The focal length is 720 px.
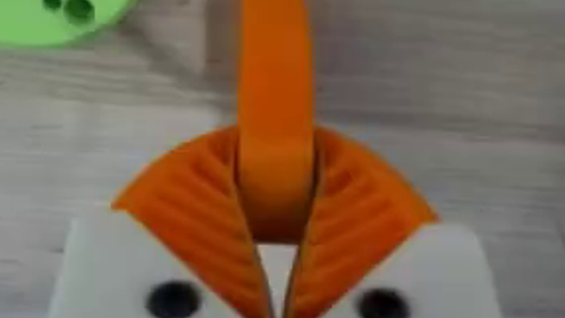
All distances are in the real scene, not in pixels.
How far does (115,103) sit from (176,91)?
0.024 m

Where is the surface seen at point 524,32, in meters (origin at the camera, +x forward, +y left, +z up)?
(0.245, -0.082, 0.043)

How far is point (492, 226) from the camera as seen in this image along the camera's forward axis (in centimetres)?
29.3

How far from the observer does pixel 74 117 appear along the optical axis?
0.268 metres

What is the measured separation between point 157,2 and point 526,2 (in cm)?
12.3

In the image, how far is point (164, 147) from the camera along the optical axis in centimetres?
27.4

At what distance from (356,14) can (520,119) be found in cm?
7.3

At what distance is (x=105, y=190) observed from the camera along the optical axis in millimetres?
287

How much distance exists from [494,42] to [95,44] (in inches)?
5.45

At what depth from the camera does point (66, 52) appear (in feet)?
0.831

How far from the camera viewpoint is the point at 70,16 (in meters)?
0.226

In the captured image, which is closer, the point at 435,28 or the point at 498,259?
the point at 435,28

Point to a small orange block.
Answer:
[277,85]

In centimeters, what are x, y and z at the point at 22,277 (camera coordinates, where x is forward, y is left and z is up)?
(31.5, 11.3, -5.1)

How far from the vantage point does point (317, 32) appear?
0.247 meters

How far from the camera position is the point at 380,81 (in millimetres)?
257
